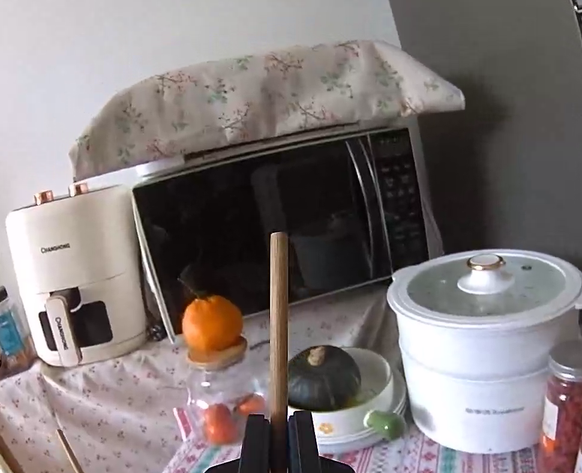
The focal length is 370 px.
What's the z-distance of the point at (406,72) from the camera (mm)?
660 mm

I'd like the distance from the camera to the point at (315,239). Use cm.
71.5 cm

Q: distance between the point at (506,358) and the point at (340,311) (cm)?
40.8 cm

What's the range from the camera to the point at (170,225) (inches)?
25.6 in

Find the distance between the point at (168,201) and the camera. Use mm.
643 mm

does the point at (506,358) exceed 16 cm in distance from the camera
yes

